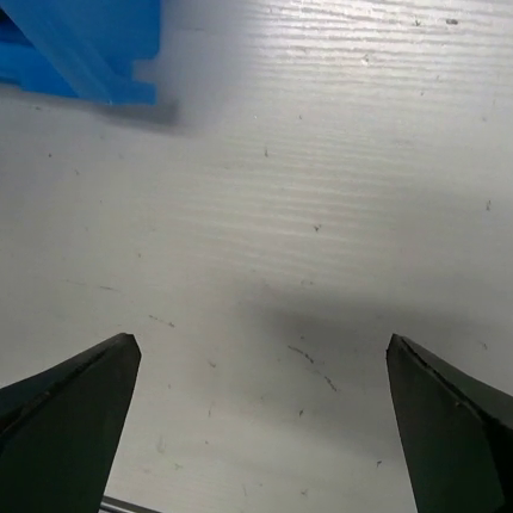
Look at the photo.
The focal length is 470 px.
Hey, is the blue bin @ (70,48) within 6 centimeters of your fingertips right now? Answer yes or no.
No.
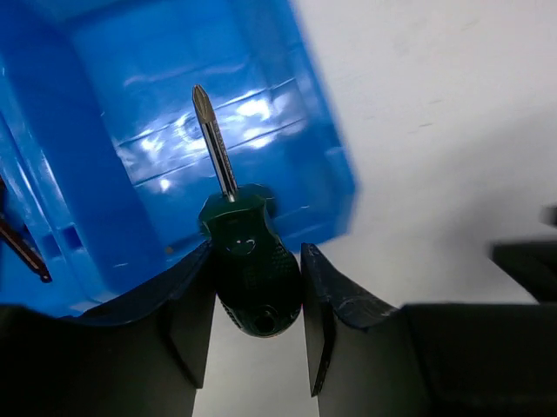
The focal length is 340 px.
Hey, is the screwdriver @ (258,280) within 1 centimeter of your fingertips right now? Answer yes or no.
No.
